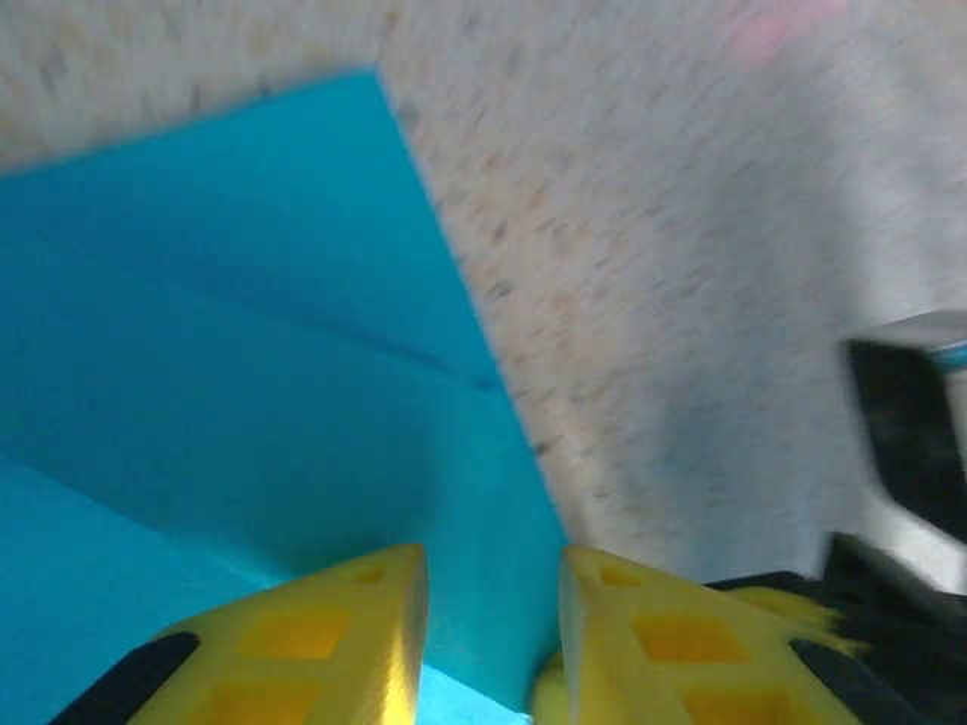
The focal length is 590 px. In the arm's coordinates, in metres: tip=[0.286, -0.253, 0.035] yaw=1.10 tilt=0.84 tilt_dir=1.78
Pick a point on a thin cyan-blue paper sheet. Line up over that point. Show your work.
Thin cyan-blue paper sheet: at (247, 361)
Going straight down, the gripper lands at: (413, 545)
Gap right in the image ≈ -0.031 m
Gap up in the image ≈ 0.034 m
Image right, in the arm's axes = (cos(yaw), sin(yaw)) = (cos(1.10), sin(1.10)) = (0.454, 0.891)
Image up, in the arm's axes = (-sin(yaw), cos(yaw)) = (-0.891, 0.454)
Move = gap right × image right + gap up × image up = -0.031 × (0.454, 0.891) + 0.034 × (-0.891, 0.454) = (-0.044, -0.012) m
Target = tip + move = (0.286, -0.253) + (-0.044, -0.012) = (0.242, -0.265) m
Distance to move = √((-0.044)² + (-0.012)²) = 0.046 m
Lined up to begin with (within 0.02 m)? 0.046 ≥ 0.02, so no
